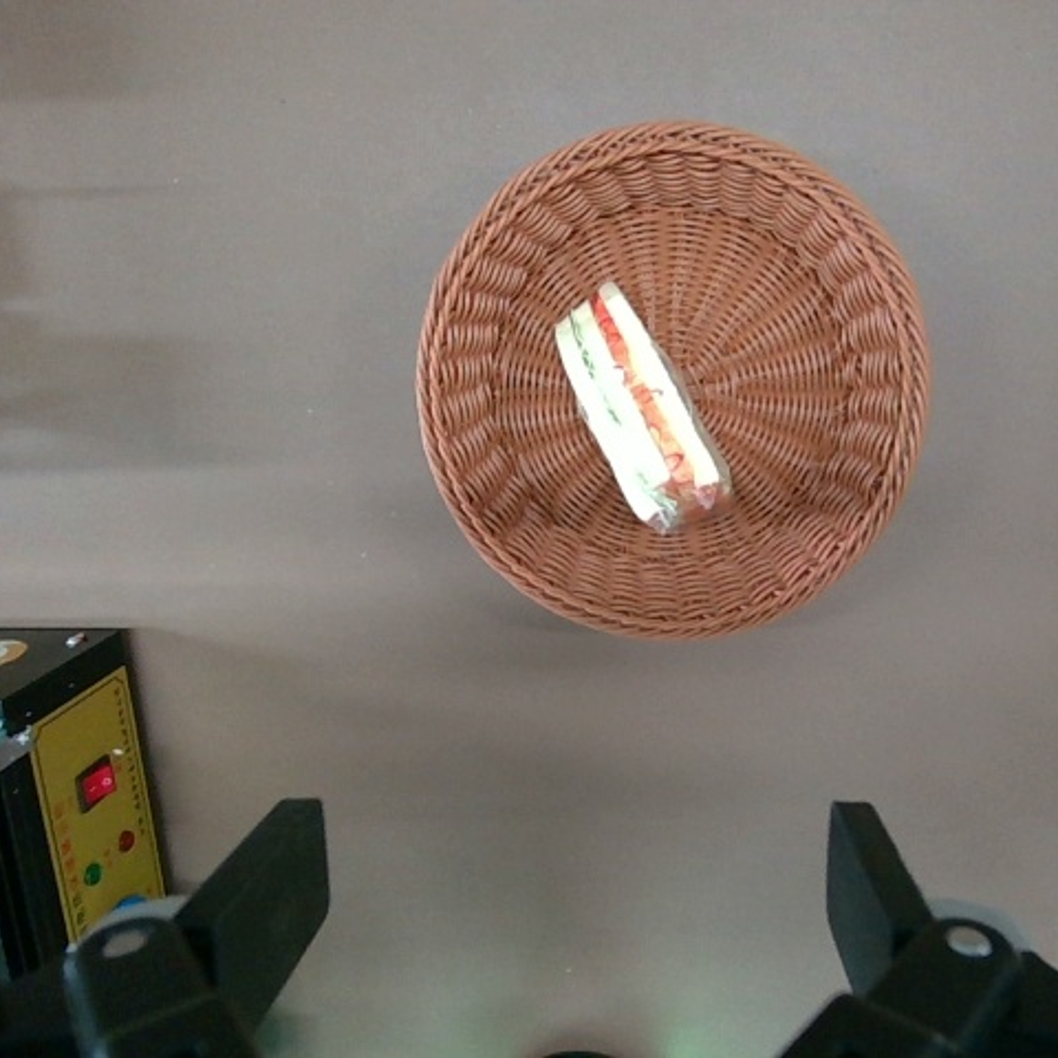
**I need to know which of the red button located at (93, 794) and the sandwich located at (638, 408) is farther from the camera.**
The red button.

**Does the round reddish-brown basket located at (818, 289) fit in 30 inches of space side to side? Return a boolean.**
True

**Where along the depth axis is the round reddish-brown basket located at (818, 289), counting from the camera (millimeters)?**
Approximately 512 millimeters.

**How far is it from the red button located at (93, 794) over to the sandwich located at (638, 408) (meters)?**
Approximately 0.438 meters.

